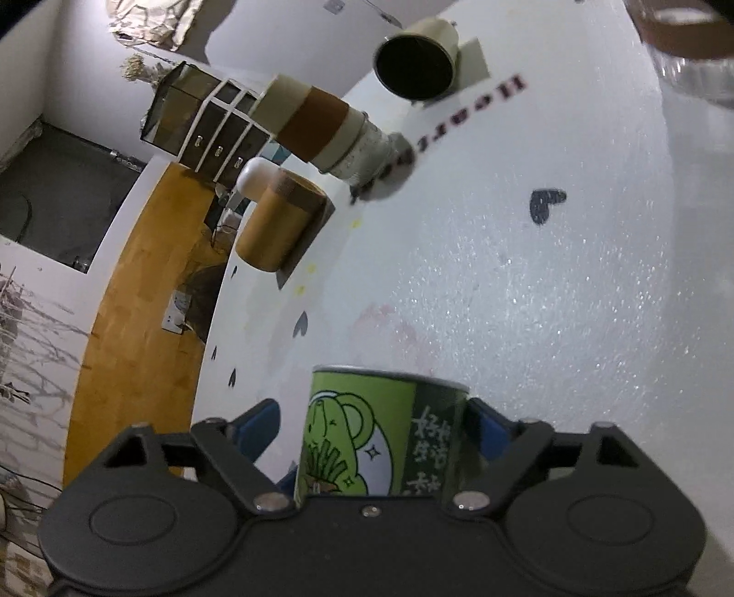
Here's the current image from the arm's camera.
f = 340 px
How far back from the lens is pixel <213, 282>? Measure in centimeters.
Depth: 103.3 cm.
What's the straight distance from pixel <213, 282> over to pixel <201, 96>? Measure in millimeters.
Approximately 659 mm.
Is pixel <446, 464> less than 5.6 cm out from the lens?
no
